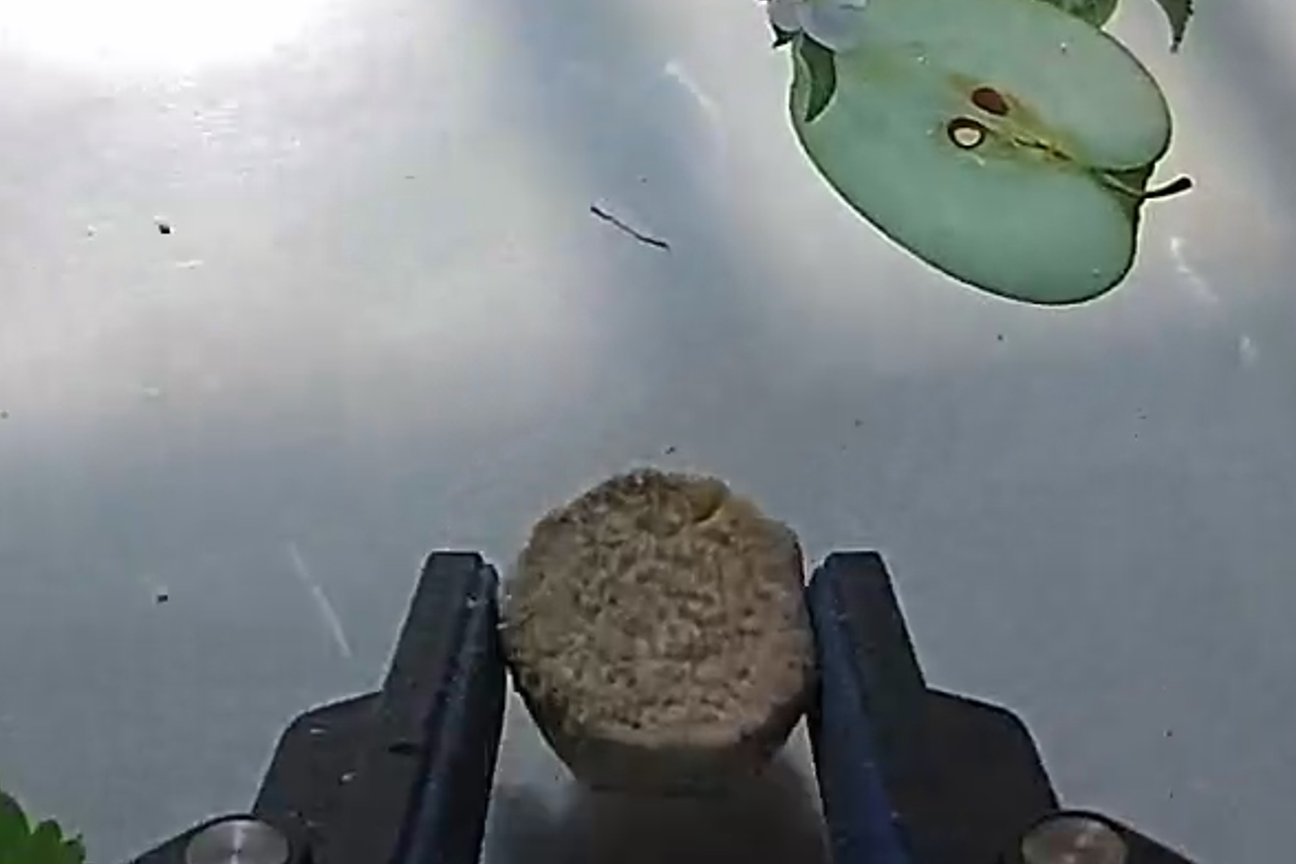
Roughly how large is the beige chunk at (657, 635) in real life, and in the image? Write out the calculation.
Physical span ≈ 2.8 cm
Endpoints: (647, 471), (667, 790)
Span in pixels = sqrt((667 - 647)^2 + (790 - 471)^2) = 320 px
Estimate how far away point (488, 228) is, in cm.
16.1
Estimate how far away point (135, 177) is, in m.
0.158
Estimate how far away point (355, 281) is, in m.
0.155
